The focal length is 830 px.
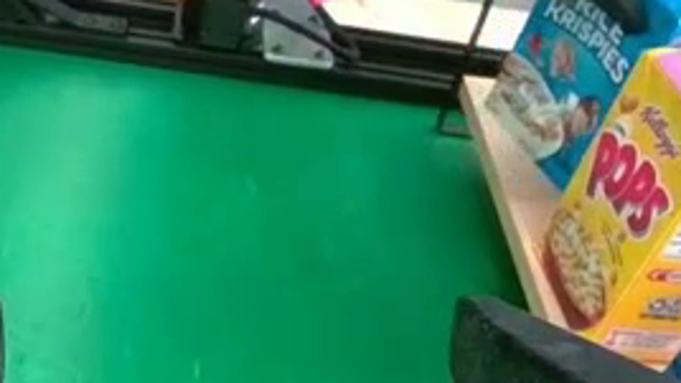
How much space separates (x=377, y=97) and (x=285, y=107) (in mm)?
73

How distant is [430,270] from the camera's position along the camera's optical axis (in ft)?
1.584

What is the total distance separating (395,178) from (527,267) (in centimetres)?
12.5

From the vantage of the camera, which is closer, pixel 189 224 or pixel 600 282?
pixel 600 282

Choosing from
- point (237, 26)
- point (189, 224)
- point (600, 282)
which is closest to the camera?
point (600, 282)

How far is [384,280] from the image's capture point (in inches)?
18.33

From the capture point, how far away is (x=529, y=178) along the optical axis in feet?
1.612

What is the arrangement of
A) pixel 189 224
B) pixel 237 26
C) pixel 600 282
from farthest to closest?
1. pixel 237 26
2. pixel 189 224
3. pixel 600 282

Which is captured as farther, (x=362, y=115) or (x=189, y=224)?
(x=362, y=115)

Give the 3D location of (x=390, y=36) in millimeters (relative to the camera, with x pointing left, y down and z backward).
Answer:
(-34, -117, -645)

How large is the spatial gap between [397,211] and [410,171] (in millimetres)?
45

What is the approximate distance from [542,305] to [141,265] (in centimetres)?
19.8

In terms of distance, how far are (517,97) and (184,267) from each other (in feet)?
0.717

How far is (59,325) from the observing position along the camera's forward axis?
38.0cm

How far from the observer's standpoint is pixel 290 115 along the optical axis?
1.855 feet

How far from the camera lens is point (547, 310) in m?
0.415

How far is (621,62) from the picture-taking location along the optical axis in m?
0.430

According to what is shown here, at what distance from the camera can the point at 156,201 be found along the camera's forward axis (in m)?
0.466

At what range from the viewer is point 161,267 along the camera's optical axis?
0.426 metres

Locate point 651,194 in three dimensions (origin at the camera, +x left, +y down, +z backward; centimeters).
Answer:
(-12.0, 0.1, -35.9)

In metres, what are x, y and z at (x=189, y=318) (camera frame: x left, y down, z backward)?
(0.076, 0.063, -0.406)

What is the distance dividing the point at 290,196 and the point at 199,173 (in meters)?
0.057

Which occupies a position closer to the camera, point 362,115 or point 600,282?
point 600,282
